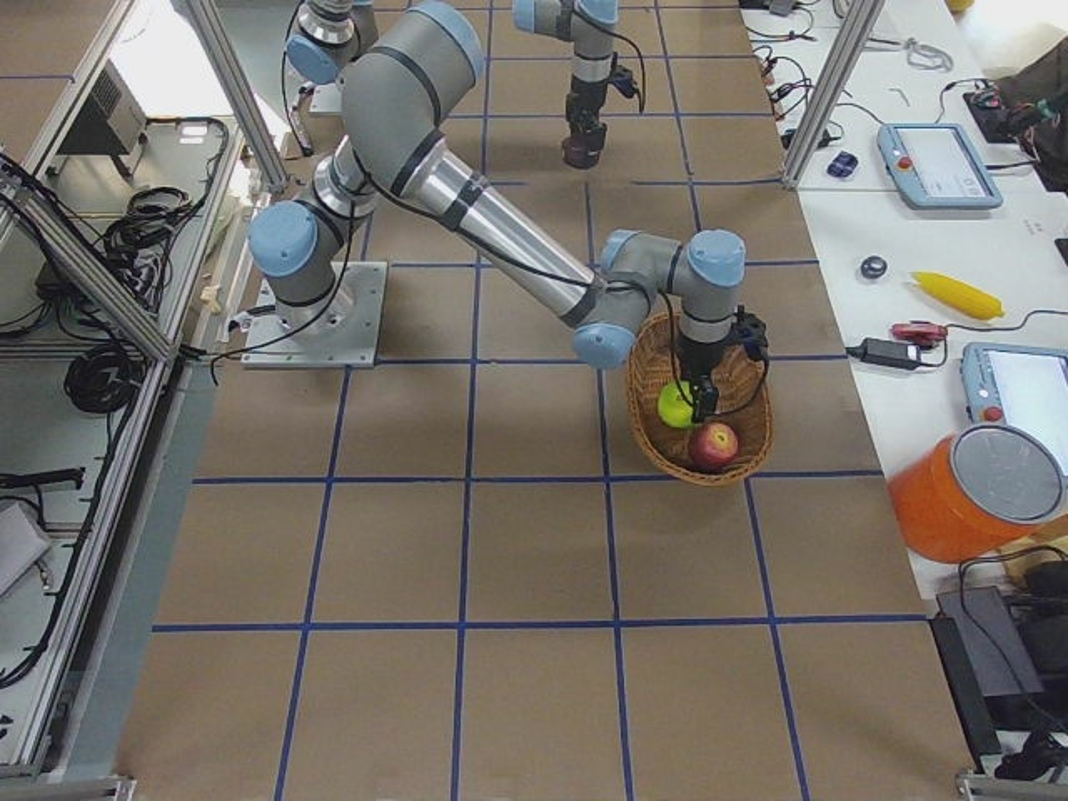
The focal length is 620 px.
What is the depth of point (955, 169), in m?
1.515
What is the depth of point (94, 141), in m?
2.227
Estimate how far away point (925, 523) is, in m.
0.993
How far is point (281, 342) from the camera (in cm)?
118.4
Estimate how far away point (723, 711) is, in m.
0.887
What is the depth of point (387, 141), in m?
0.705
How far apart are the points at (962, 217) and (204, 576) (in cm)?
175.8
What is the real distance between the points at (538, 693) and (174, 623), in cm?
56.9
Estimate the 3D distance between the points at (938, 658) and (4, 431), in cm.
239.7
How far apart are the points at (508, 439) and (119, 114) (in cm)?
211.8
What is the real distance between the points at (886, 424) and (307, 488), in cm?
108.9
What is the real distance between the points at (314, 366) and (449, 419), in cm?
29.0
